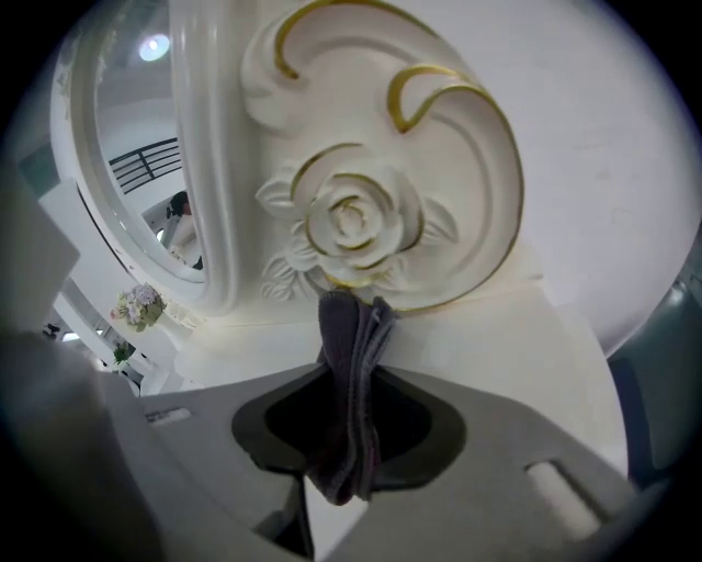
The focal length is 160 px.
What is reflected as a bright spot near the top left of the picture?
A ceiling light
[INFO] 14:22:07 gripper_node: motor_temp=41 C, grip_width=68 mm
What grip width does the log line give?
68 mm
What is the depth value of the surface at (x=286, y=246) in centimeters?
11.1
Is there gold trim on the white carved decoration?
Yes, there is.
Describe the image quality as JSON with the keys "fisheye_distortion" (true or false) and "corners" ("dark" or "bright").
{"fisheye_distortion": true, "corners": "dark"}
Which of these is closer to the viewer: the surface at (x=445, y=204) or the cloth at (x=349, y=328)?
surface at (x=445, y=204)
